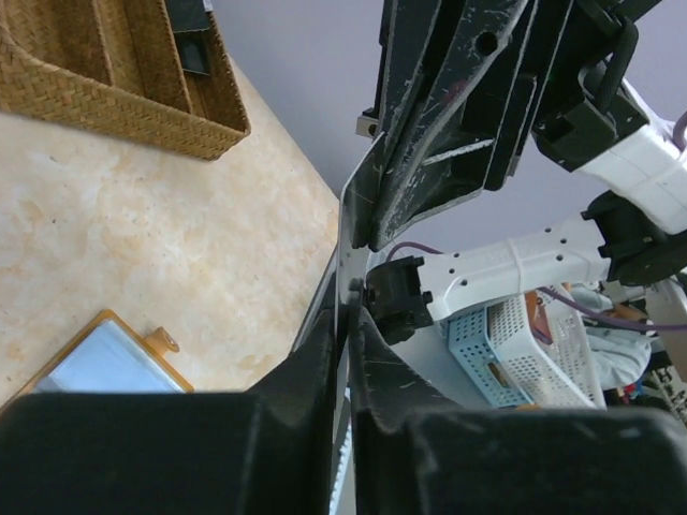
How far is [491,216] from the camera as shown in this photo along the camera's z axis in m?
0.814

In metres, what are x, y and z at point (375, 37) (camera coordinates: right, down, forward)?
(0.047, -0.325, 0.681)

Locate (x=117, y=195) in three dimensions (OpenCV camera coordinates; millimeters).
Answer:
(-211, -58, 432)

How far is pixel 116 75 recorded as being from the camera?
48.5 centimetres

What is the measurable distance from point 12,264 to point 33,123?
0.133m

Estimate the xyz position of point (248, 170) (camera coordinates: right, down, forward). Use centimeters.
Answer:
(-12.6, -11.6, 61.5)

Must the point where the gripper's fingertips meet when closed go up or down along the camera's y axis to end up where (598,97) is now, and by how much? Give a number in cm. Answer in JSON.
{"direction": "up", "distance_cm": 11.2}

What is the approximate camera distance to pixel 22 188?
0.361 m

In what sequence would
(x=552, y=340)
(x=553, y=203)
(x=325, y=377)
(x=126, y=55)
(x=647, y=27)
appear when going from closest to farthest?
1. (x=325, y=377)
2. (x=126, y=55)
3. (x=647, y=27)
4. (x=553, y=203)
5. (x=552, y=340)

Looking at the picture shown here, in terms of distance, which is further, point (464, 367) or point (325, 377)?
point (464, 367)

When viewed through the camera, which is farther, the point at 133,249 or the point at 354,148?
the point at 354,148

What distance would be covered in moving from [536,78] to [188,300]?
36.9cm

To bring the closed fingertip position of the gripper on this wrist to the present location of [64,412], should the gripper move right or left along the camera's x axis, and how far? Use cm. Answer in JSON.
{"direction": "left", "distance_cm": 2.0}

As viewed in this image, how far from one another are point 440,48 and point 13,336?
330 mm

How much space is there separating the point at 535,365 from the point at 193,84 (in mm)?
719

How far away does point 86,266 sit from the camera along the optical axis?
38.0 centimetres

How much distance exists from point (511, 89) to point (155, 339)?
1.124 feet

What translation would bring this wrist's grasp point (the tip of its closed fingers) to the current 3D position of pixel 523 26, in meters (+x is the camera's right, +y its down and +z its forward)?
(0.066, -0.105, 0.021)

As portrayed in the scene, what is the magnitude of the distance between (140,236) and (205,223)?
0.088 m

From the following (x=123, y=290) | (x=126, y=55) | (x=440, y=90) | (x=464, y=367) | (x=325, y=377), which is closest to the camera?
(x=325, y=377)

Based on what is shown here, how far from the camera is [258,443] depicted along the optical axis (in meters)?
0.032

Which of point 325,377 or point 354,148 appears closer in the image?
point 325,377

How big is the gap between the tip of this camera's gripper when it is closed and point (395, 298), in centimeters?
37.6

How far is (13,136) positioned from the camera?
37.2cm

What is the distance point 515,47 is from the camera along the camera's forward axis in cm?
17.4

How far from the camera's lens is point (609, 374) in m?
1.154

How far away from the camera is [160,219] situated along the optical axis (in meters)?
0.462
